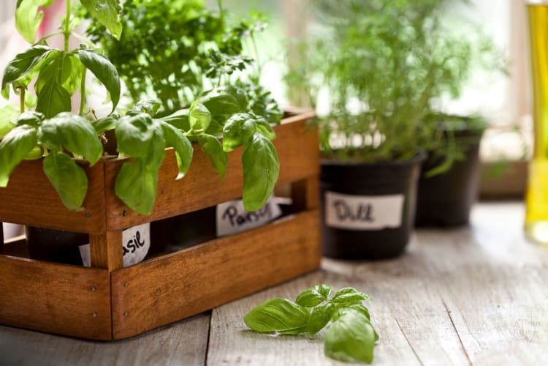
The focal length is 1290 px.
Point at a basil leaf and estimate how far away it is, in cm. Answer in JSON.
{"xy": [259, 171], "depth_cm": 113.4}
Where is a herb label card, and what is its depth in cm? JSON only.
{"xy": [363, 211], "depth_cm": 138.3}
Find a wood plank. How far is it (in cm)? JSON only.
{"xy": [209, 180], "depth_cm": 119.4}
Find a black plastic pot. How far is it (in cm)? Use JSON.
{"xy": [367, 208], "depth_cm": 138.1}
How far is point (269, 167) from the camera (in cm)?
113.8
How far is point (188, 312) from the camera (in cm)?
120.1
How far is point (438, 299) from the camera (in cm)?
126.8
